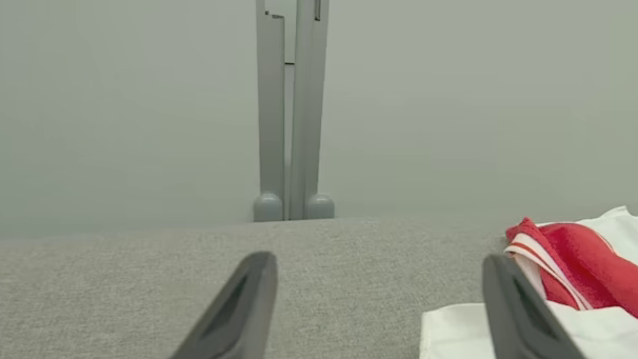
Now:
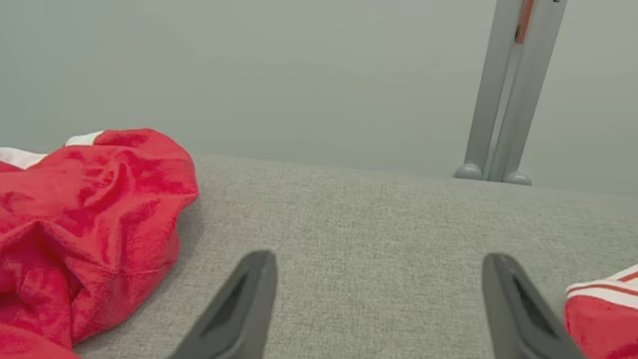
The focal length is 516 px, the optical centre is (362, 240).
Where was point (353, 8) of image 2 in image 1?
[96, 43]
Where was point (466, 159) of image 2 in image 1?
[262, 189]
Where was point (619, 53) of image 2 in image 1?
[389, 66]
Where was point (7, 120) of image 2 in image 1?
out of view
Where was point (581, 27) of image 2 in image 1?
[348, 44]
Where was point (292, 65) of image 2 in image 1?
[36, 112]
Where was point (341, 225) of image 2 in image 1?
[41, 325]
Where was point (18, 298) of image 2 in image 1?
out of view
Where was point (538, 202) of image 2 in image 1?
[299, 244]
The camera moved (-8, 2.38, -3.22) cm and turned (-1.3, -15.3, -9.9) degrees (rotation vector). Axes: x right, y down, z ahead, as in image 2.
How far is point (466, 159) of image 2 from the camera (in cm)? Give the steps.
Match in image 1: (262, 189)
Lens distortion: small
Corrected for the turn = (262, 189) rotated by (1.3, 15.3, 9.9) degrees = (411, 173)
Disparity in x = 411 - 466 = -55 px
Pixels from centre = 411 - 362 = 49 px
Depth = (focal length · move right - pixels from centre · move ahead) / disparity = (516 · (-8) - 49 · (-3.22)) / (-55) = (-4128 - (-157.78)) / (-55) = -3970.22 / (-55) = 72.2 cm
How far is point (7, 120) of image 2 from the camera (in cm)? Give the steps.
Match in image 1: out of view, so can't triangulate
Depth by eye ≈ 70.9 cm
